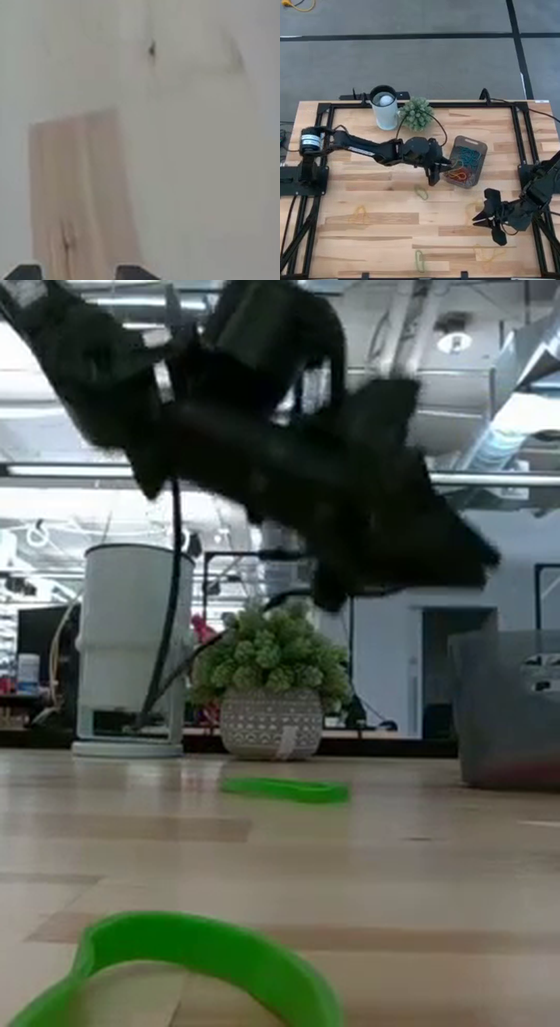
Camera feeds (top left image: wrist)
camera distance: point (237, 197) less than point (21, 72)? Answer: Yes
What is the depth value of point (252, 118) (metres)? Leave out the unit. Answer: 0.249
Point (239, 40) is how far from the camera (metres)? Leave out the unit. Answer: 0.270
Estimate the camera's range to point (48, 125). Measure in metres. Leave out the unit. Answer: 0.262
How far into the scene is point (178, 110), counting from the camera (metres)? Leave out the unit. Answer: 0.256
How far into the scene is point (271, 63), counting from the camera (metres)? Leave out the unit. Answer: 0.261
